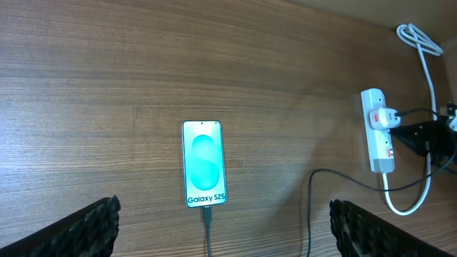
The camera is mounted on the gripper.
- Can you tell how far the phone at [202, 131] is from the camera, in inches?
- 15.9 inches
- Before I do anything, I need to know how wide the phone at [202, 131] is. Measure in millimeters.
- 69 millimeters
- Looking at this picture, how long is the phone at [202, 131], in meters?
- 0.144 meters
